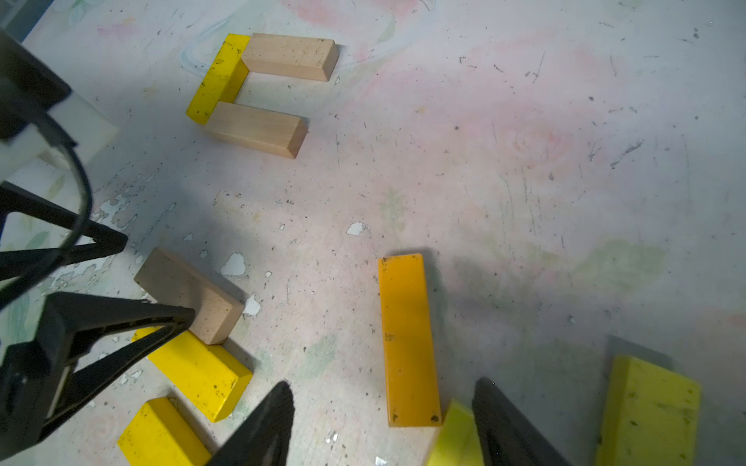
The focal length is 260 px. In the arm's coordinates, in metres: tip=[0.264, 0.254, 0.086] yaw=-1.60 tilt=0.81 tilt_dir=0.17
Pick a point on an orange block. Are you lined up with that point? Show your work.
Orange block: pixel (405, 323)
Where the gripper would land if lowered straight down: (398, 370)
Offset right in the image ≈ 0.004 m
Offset up in the image ≈ 0.024 m
Image right, in the arm's axes = (cos(yaw), sin(yaw)) = (cos(-1.60), sin(-1.60)) = (-0.029, -1.000)
Image up, in the arm's axes = (-sin(yaw), cos(yaw)) = (1.000, -0.029)
Move = offset right × image right + offset up × image up = 0.004 × (-0.029, -1.000) + 0.024 × (1.000, -0.029) = (0.024, -0.005) m
Target = tip + move = (0.264, 0.254) + (0.024, -0.005) = (0.288, 0.249) m
Length of the move = √(0.024² + (-0.005)²) = 0.025 m
Lined up (within 0.02 m)? 0.025 ≥ 0.02, so no
